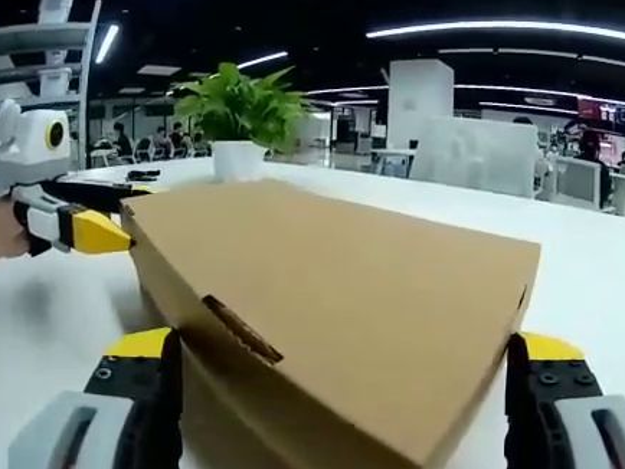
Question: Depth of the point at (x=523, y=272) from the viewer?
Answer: About 119 millimeters

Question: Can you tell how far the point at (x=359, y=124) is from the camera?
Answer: About 5052 millimeters

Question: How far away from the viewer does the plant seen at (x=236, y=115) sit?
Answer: About 681 millimeters

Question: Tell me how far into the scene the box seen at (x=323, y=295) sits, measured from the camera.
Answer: About 110 millimeters

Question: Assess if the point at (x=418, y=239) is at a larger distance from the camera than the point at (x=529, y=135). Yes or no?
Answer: No

